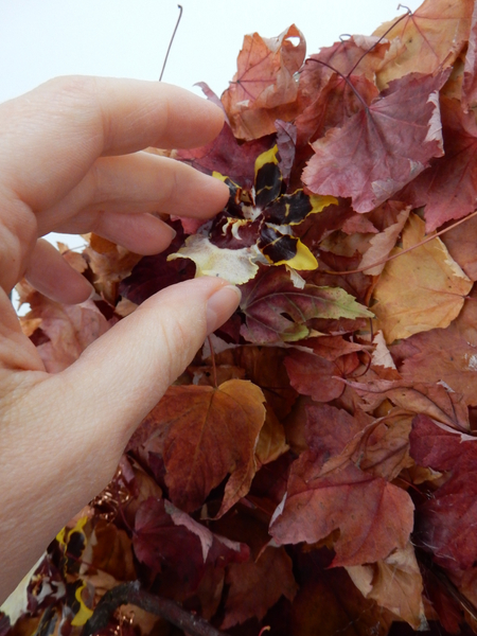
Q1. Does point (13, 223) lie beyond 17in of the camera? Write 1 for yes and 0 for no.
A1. 0

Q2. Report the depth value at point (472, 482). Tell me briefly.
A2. Roughly 10.6in from the viewpoint.

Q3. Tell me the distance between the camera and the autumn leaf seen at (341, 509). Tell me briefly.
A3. That's 11.2in.

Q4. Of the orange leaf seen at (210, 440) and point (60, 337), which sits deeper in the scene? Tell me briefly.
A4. Probably point (60, 337).

